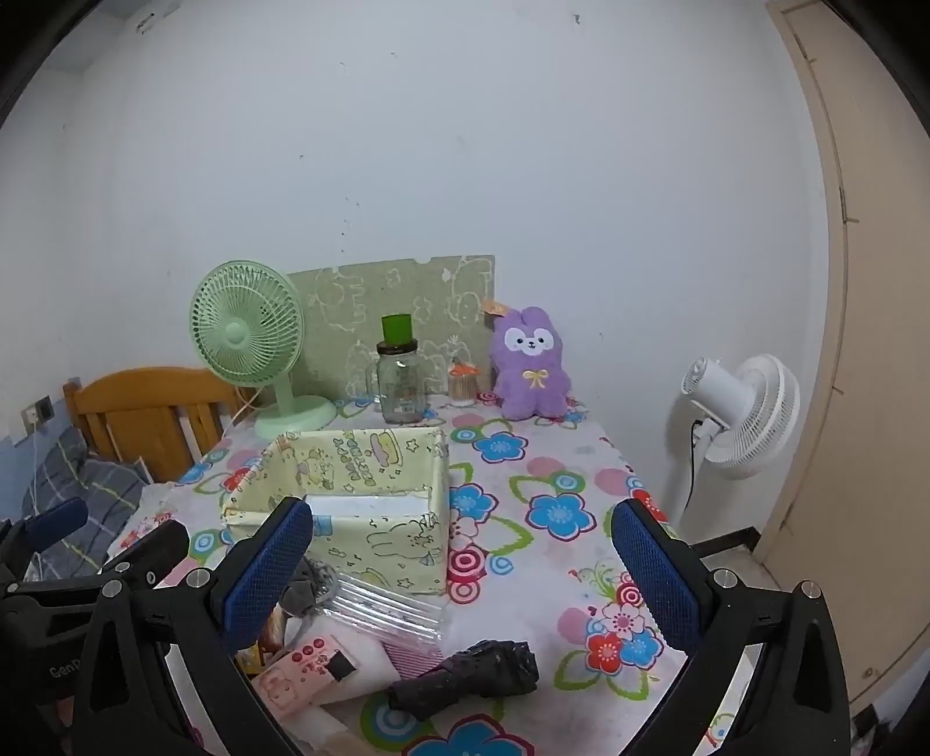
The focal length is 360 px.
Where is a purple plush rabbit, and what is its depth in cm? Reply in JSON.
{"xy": [532, 367], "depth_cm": 61.2}
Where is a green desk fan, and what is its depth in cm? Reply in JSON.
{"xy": [250, 343], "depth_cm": 48.1}
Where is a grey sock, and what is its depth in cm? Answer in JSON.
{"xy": [306, 588], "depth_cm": 23.0}
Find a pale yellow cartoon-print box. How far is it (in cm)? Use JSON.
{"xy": [343, 535], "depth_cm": 25.5}
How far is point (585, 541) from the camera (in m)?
0.34
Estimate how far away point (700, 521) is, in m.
0.96
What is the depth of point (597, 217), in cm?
62.9
